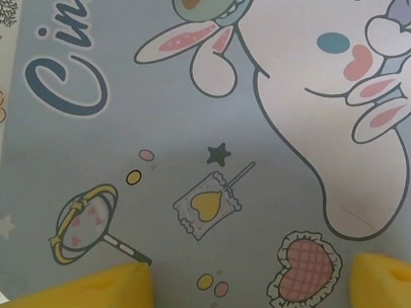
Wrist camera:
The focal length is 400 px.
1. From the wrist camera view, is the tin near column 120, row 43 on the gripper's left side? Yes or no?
yes
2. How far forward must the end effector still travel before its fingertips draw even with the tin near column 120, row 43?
about 1.2 in
